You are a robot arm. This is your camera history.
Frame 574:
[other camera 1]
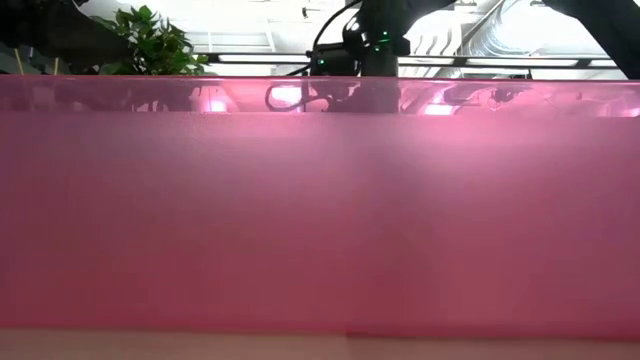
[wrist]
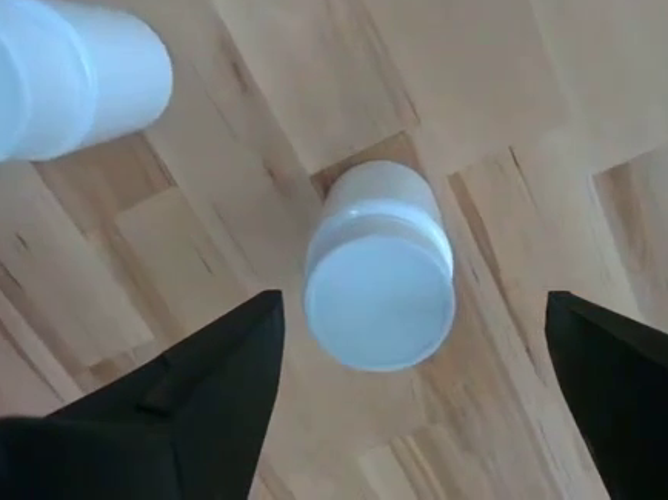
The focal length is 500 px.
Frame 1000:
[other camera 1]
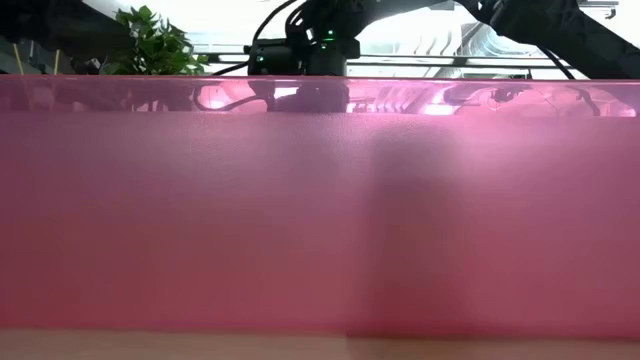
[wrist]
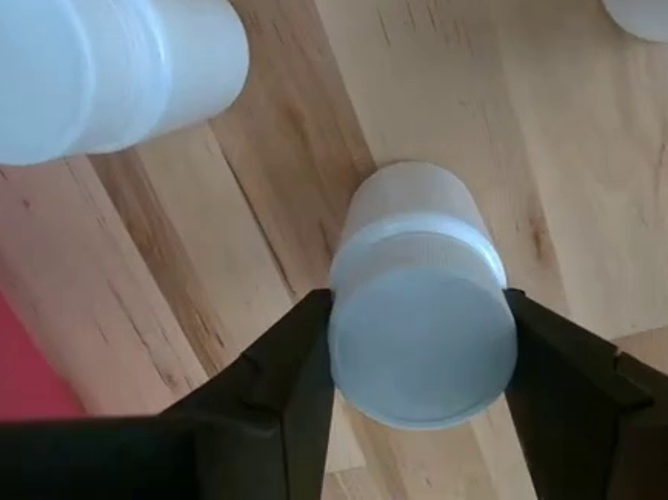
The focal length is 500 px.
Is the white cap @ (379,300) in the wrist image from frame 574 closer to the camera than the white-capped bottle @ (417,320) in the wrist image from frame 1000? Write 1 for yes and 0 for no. 0
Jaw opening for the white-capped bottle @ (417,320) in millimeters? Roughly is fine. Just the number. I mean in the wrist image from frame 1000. 31
